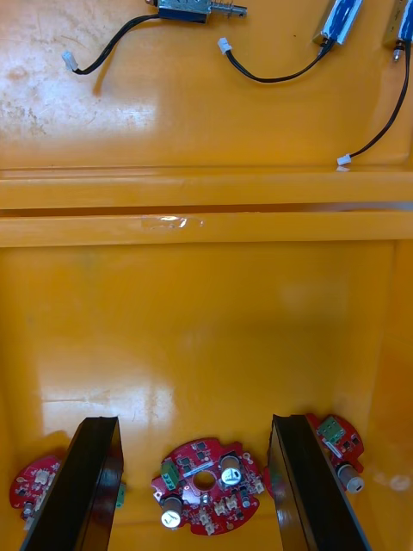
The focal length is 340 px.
Depth reading at the spot at (x=385, y=284)?

around 252 millimetres

Depth reading at the spot at (x=144, y=510)?

around 301 millimetres

Assess if the spot at (x=189, y=19) is at a larger distance from the camera than the spot at (x=374, y=467). Reply YES or NO.

NO

the spot at (x=225, y=131) vs the spot at (x=262, y=235), which is further away

the spot at (x=225, y=131)

Estimate how far from the lens the spot at (x=174, y=198) is.

around 164 millimetres

